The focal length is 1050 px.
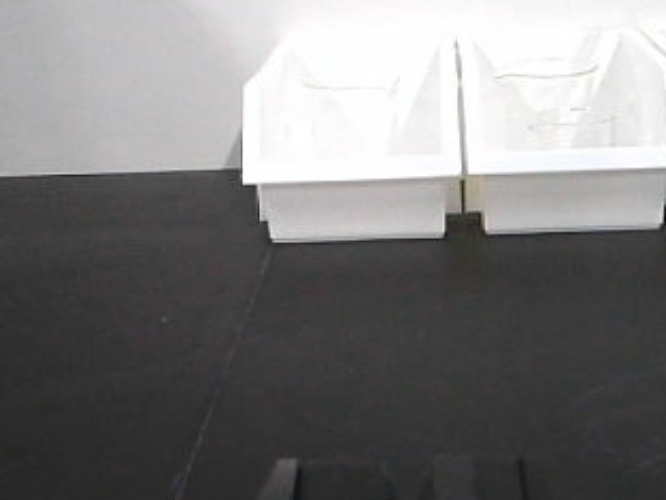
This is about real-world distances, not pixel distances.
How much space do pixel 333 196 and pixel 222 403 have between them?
0.774 feet

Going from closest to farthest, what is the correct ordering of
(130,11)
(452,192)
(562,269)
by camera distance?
(562,269) → (452,192) → (130,11)

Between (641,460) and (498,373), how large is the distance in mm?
106

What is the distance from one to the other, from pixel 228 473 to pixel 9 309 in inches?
10.40

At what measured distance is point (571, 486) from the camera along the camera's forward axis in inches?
17.42

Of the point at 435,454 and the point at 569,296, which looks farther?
the point at 569,296

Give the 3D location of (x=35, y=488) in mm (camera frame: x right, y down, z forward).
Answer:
(-131, 106, 479)

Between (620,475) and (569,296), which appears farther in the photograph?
(569,296)

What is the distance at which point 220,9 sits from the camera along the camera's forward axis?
2.987 feet

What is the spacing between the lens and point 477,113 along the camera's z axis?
2.392ft

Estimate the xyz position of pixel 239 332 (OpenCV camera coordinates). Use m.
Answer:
(-0.054, 0.049, 0.619)

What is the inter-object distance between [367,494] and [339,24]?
83.1 centimetres

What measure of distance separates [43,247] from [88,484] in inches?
13.31

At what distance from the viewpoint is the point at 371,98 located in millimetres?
881

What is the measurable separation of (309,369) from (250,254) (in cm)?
18.9

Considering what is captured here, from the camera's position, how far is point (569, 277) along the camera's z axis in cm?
65.5

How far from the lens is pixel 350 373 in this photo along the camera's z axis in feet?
1.834

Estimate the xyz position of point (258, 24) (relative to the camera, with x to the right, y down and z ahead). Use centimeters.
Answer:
(-6.3, -19.3, 91.2)

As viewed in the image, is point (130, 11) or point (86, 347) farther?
point (130, 11)

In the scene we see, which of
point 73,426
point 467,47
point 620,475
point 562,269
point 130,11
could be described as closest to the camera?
point 620,475

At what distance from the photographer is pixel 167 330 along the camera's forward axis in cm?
63.0

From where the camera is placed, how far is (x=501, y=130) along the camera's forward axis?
0.766 meters

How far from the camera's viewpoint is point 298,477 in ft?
0.363
